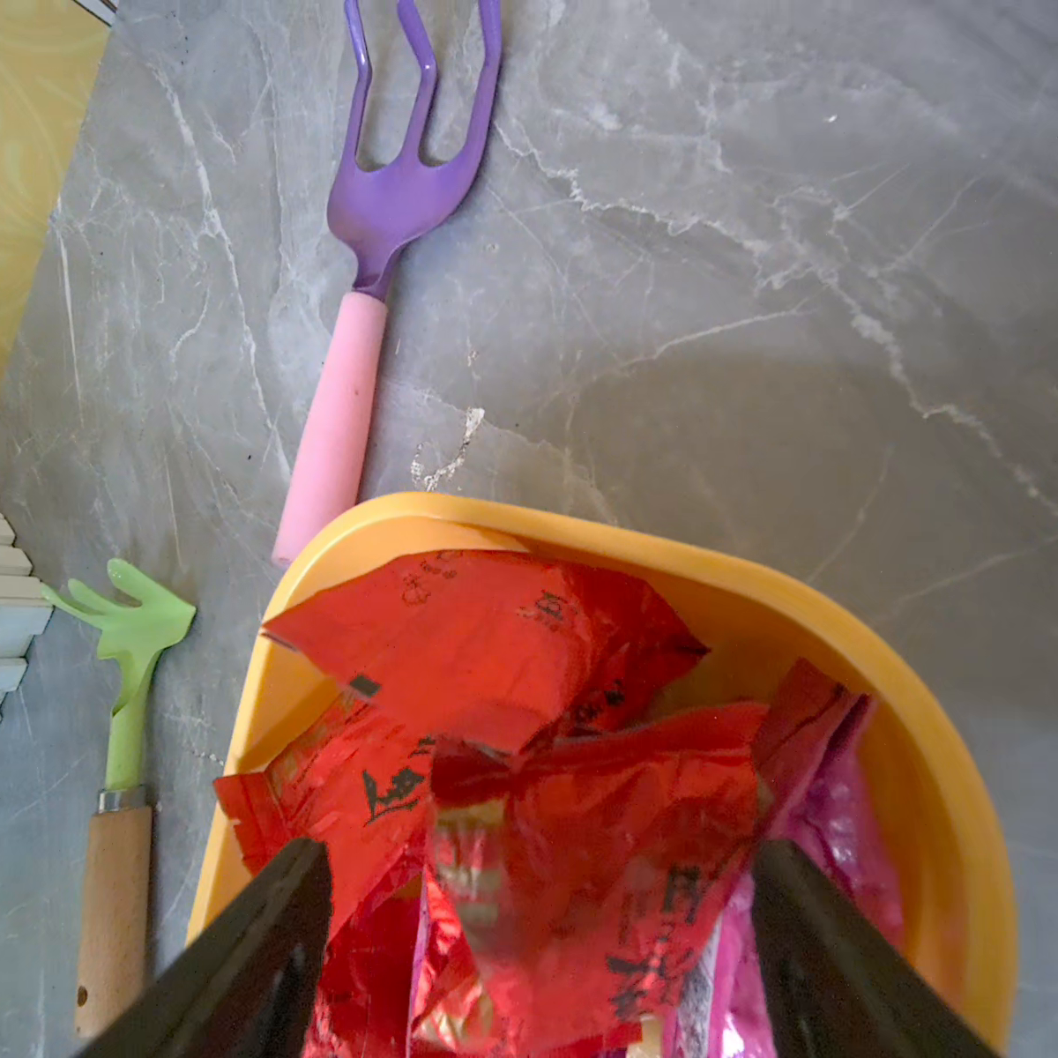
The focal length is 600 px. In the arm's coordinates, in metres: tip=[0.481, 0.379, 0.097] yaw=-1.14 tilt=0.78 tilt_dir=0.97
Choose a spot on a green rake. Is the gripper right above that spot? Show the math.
Green rake: at (125, 642)
Where the gripper would land: (531, 870)
Gap right in the picture: about -0.263 m
Gap up in the picture: about 0.035 m
Picture right, in the arm's axes = (cos(yaw), sin(yaw)) = (cos(-1.14), sin(-1.14)) = (0.418, -0.909)
Picture up, in the arm's axes = (-sin(yaw), cos(yaw)) = (0.909, 0.418)
Move = gap right * picture right + gap up * picture up = -0.263 * (0.418, -0.909) + 0.035 * (0.909, 0.418) = (-0.078, 0.254) m
Goal = tip + move = (0.481, 0.379) + (-0.078, 0.254) = (0.403, 0.633) m
Length of the move = sqrt((-0.078)^2 + 0.254^2) = 0.266 m
Lined up (within 0.02 m)? 0.266 >= 0.02, so no
